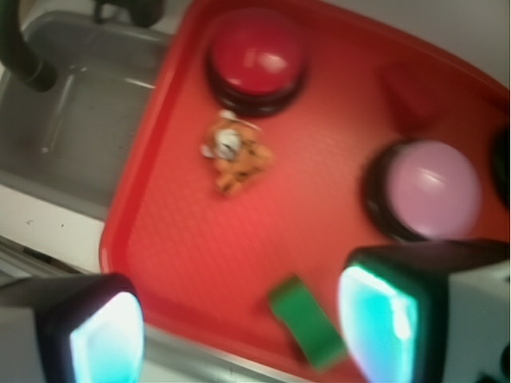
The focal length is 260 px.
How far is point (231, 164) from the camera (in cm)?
22.5
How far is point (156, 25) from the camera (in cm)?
25.2
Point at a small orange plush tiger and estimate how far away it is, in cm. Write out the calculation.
Position in the image: (231, 143)
Edges: (218, 118), (249, 180)
Size in pixels = √((249 − 218)² + (180 − 118)²) = 69 px
True size ≈ 6.3 cm
Distance from the camera = focal length × true size / size in pixels = 260 × 6.3 / 69 = 23.7 cm
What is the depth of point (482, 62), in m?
0.236
